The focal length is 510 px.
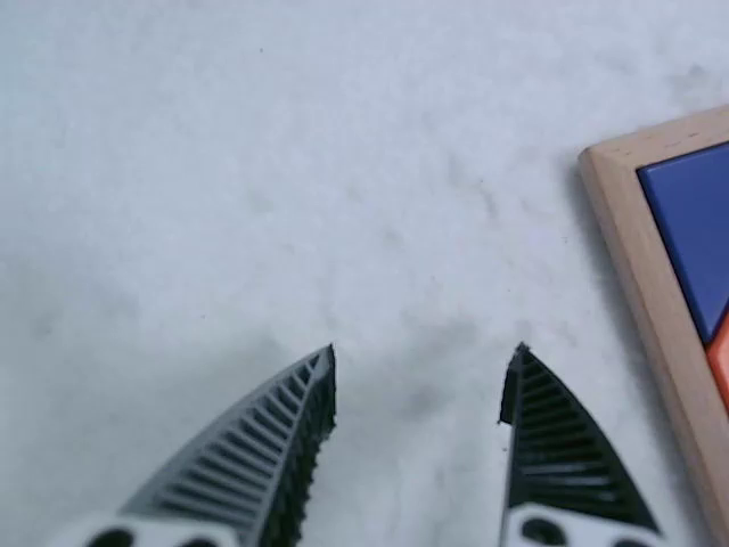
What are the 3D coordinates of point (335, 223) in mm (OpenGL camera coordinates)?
(-9, 16, -157)

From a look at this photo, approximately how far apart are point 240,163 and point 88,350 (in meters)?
0.075

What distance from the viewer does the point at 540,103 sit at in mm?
155

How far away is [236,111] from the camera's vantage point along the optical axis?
166mm

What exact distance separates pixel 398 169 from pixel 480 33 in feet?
0.163

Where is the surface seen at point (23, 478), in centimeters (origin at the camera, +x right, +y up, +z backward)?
(-10.4, -6.1, -15.6)

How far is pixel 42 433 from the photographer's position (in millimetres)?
158

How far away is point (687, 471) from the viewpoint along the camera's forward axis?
13.6 cm

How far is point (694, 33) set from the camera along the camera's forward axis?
0.153m

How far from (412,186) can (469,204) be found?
0.059 ft

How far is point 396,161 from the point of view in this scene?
15.7 centimetres

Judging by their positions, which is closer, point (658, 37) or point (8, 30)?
point (658, 37)

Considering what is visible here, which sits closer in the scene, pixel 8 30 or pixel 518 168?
pixel 518 168

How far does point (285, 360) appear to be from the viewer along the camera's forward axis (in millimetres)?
152

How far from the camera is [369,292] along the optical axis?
0.152m

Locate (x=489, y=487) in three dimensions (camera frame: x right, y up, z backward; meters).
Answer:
(0.034, -0.057, -0.141)

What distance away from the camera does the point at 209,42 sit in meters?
0.171

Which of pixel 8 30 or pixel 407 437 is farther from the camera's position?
pixel 8 30

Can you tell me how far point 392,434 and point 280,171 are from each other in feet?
0.283

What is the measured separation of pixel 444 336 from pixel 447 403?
0.019m

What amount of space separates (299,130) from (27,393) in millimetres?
118
